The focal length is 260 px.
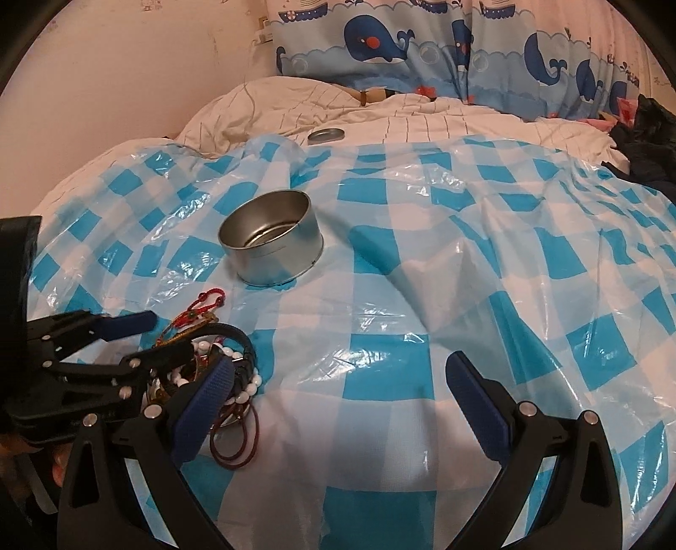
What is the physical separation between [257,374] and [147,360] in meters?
0.078

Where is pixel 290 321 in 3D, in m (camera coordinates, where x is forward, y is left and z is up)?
(0.194, 0.037, -0.029)

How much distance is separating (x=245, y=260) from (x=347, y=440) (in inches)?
6.59

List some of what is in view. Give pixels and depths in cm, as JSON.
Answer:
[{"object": "white quilt", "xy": [380, 114], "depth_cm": 67.7}, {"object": "tin", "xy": [273, 241], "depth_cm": 20.8}]

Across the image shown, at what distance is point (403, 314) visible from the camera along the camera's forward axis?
0.618ft

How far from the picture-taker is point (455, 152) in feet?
1.211

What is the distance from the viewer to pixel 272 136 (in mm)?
410

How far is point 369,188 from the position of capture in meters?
0.298

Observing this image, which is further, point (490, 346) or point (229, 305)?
point (229, 305)

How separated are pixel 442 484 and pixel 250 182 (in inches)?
15.18

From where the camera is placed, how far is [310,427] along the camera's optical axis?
0.131m

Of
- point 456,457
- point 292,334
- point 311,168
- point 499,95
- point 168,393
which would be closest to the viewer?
point 456,457

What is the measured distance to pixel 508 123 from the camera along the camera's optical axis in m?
0.539

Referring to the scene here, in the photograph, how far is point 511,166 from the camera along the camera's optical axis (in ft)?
1.105

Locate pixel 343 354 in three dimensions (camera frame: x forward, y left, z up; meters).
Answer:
(0.169, -0.003, -0.047)

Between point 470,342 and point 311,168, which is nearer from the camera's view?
point 470,342

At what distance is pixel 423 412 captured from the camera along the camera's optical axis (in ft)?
0.423

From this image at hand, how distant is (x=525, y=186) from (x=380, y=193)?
23.5 cm
